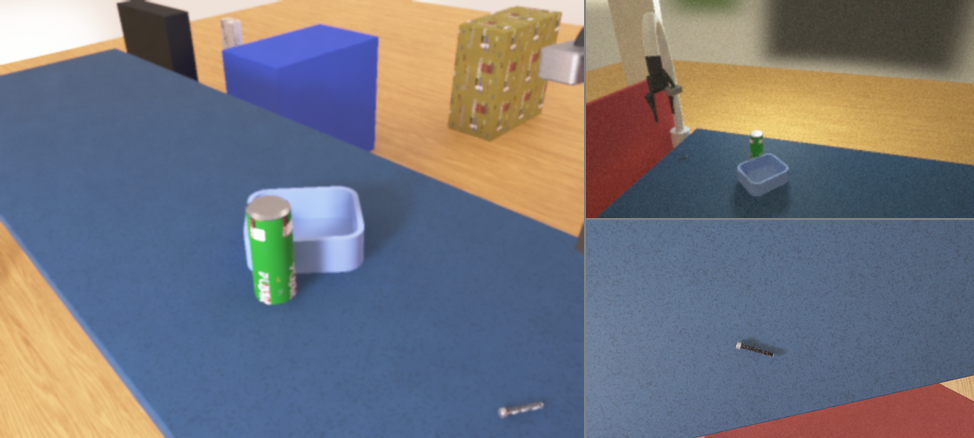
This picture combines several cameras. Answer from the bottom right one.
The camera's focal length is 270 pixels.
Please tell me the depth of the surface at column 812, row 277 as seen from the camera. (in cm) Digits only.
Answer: 30.7
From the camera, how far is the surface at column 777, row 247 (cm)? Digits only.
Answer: 30.5
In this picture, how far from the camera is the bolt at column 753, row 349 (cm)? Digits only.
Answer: 30.9
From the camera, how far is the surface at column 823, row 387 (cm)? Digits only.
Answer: 31.8
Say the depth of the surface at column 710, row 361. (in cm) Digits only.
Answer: 31.9
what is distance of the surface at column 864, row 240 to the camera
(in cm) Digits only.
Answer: 30.2
